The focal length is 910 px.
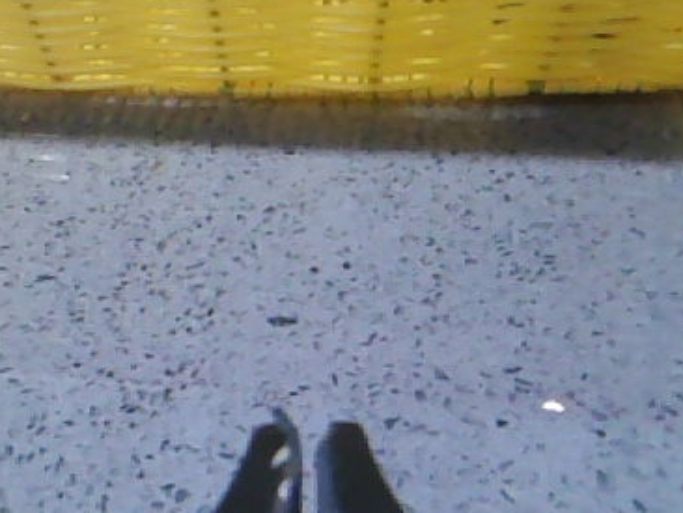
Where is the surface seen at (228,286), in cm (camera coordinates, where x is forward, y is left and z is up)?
(20.2, 2.5, -0.7)

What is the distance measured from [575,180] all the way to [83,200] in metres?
0.124

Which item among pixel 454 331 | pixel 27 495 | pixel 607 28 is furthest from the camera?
pixel 607 28

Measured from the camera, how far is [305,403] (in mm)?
177

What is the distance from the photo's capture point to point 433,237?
0.216 m

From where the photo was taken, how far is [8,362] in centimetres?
18.4

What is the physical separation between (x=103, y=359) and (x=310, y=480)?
6.0cm

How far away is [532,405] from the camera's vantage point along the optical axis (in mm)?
178

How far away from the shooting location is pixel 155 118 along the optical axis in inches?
10.01

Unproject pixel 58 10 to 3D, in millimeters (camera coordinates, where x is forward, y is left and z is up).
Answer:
(220, 69, 60)

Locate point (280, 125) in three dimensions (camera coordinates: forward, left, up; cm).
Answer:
(25.2, 1.7, 3.6)

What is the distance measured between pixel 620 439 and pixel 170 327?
3.60 inches

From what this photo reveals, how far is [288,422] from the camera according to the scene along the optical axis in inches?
6.80

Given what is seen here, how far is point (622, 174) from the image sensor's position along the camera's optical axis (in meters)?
0.236

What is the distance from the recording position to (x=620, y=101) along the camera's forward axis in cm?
26.2

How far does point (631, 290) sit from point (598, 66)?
0.061 metres

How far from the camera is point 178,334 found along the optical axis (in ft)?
0.625

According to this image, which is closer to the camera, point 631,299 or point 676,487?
point 676,487

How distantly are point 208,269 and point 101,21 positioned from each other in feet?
0.228

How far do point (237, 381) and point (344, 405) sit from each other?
0.072 feet

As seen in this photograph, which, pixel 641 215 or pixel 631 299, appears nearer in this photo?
pixel 631 299

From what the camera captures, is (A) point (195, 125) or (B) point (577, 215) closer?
(B) point (577, 215)

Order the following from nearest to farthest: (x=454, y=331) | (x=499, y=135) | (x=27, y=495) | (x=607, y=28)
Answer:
(x=27, y=495)
(x=454, y=331)
(x=607, y=28)
(x=499, y=135)
